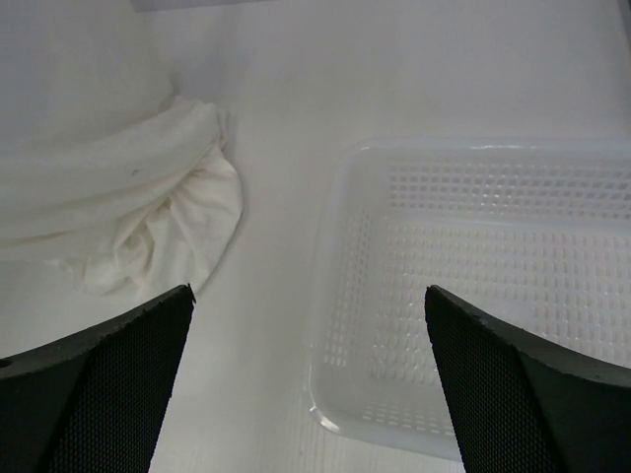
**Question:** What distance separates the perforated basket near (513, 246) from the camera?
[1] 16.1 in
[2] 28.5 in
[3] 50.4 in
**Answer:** 1

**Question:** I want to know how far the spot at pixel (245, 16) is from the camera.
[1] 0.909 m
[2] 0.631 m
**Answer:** 2

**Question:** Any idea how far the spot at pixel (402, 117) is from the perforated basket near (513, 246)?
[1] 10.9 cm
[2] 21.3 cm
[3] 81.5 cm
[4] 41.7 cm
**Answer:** 2

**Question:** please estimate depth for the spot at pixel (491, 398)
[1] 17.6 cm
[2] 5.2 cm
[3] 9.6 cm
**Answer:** 3

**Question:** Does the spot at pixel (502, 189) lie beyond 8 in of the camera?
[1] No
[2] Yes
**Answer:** 2

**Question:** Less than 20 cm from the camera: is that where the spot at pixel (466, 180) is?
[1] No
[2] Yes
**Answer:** 1

